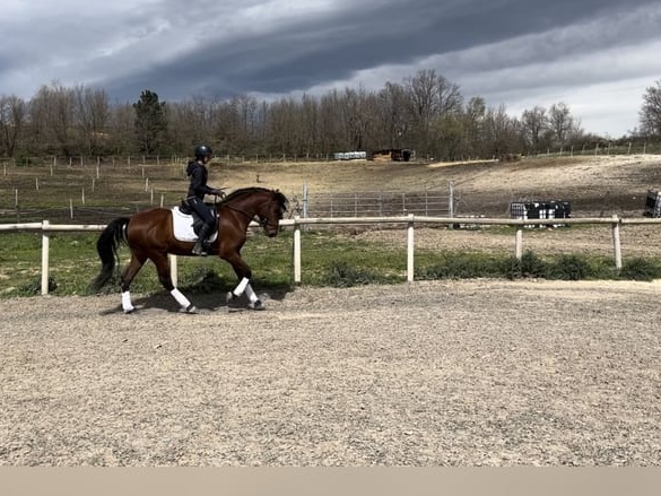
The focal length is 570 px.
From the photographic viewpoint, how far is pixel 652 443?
9.87 feet

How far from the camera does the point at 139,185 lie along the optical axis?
4546 centimetres

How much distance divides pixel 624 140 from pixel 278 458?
193 ft

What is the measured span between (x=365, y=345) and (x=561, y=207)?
1559 centimetres

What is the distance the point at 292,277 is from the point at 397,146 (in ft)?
228

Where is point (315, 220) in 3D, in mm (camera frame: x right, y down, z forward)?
(-233, -425, 8968)

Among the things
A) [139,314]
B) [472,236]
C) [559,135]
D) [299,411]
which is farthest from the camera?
[559,135]

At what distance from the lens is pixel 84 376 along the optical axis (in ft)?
13.6

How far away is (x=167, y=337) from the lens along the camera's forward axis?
17.6ft

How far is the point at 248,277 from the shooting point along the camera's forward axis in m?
6.80

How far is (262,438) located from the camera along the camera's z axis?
9.81 ft

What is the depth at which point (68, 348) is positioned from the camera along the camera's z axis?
496 centimetres

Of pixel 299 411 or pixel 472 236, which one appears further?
pixel 472 236

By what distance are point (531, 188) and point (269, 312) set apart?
28271mm

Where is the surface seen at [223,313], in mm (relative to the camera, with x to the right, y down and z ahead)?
(-1234, 752, 6570)

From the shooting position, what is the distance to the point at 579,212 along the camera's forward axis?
75.1ft

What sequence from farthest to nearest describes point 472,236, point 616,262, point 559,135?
point 559,135, point 472,236, point 616,262

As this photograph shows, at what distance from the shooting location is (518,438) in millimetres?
3021

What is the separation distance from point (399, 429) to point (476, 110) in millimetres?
67906

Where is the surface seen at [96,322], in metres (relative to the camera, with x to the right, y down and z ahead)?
(-2.50, 0.80, 6.04)

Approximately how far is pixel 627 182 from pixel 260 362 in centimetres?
3032

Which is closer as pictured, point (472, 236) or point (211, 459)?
point (211, 459)

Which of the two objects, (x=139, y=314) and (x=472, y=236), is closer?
(x=139, y=314)
